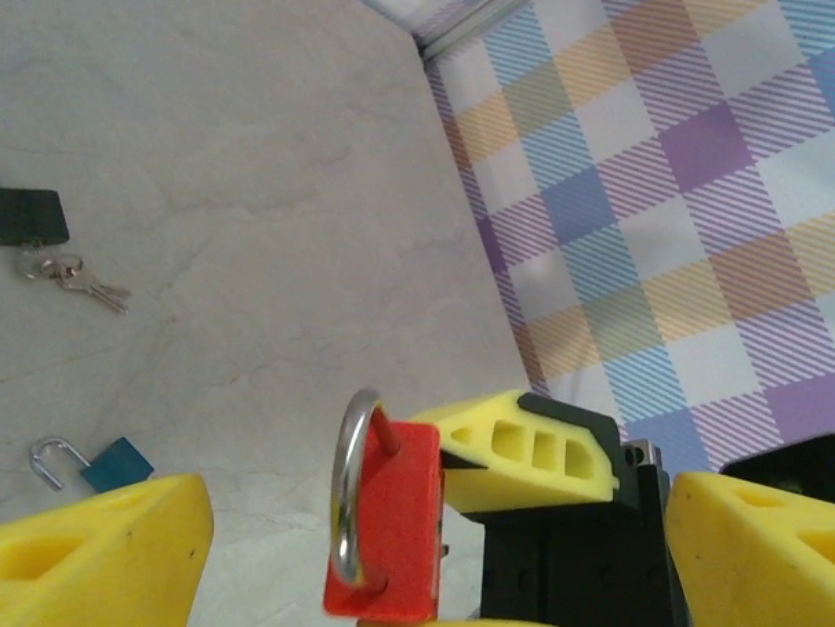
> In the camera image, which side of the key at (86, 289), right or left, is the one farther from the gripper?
left
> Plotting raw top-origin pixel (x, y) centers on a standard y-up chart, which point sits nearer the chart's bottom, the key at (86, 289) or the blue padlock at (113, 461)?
the key
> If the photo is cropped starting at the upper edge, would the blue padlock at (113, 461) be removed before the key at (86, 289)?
no
